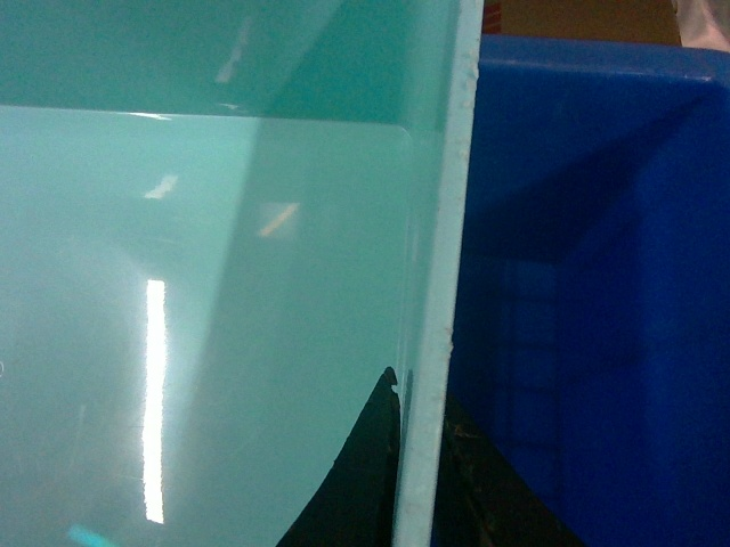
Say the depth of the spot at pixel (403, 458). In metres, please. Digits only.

0.068

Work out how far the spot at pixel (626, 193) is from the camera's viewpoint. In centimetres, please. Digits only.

21.3

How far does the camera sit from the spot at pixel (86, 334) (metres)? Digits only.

0.162

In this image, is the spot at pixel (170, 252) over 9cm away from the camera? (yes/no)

Yes

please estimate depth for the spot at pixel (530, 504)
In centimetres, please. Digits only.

6.6

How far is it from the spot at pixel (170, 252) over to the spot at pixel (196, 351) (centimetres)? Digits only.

3.8

